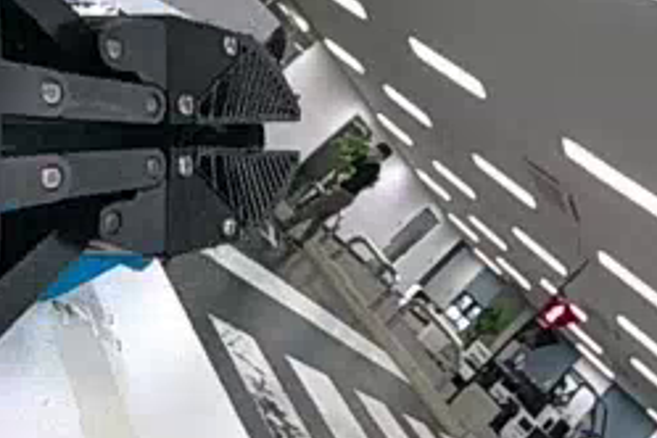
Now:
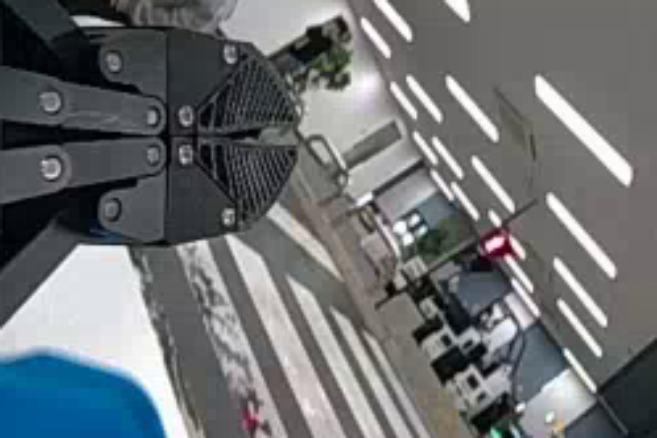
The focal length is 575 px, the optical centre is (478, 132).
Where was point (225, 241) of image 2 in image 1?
[289, 364]
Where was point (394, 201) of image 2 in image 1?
[442, 287]
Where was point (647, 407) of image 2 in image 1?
out of view
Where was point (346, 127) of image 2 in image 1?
[383, 222]
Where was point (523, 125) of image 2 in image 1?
[559, 188]
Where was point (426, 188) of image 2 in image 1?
[472, 268]
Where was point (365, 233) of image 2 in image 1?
[421, 327]
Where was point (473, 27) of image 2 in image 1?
[489, 103]
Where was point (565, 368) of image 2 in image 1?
[654, 429]
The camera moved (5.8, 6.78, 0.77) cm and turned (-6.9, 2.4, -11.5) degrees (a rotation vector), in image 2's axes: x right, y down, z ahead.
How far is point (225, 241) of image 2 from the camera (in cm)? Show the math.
Same point in image 1: (289, 364)
Lens distortion: small
With the camera's turn undone = (289, 364) rotated by (6.9, -2.4, 11.5) degrees = (234, 247)
Shift in x = 234 - 225 = 9 px, too small to triangulate
Depth by eye ~ 357.5 cm
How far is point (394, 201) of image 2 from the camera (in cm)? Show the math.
Same point in image 1: (442, 287)
Lens distortion: small
With the camera's turn undone = (442, 287) rotated by (6.9, -2.4, 11.5) degrees = (396, 203)
Shift in x = 396 - 394 = 2 px, too small to triangulate
Depth by eye ~ 847.6 cm
